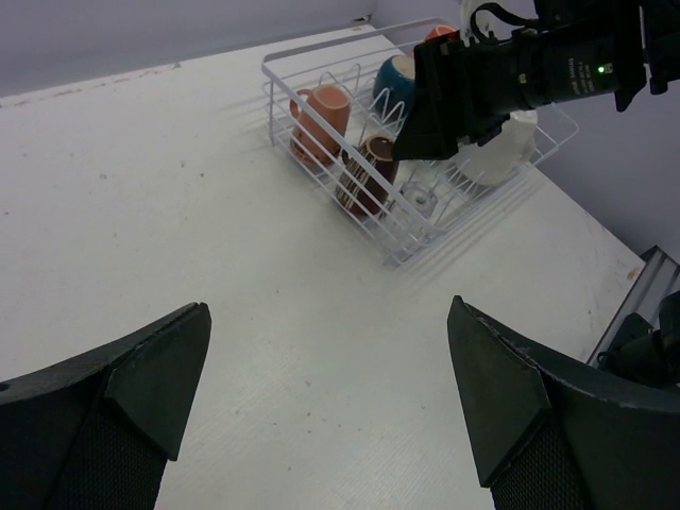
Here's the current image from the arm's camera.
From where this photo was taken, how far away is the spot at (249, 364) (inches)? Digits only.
15.8
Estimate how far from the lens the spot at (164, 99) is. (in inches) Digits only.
22.0
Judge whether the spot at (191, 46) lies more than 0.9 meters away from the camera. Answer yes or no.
no
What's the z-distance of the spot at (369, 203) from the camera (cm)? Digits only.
51.3
